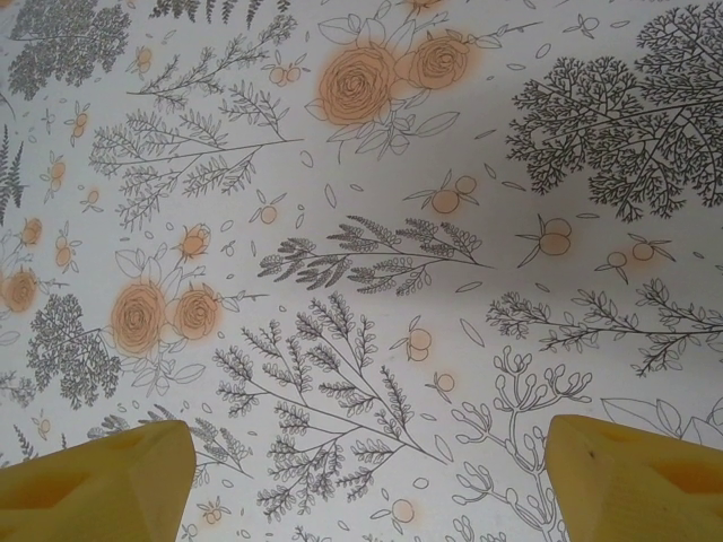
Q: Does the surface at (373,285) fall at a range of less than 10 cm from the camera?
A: Nope
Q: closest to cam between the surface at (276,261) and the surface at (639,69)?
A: The surface at (639,69)
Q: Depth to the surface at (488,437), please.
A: 17.0 cm
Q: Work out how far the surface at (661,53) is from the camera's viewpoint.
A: 16.9 cm
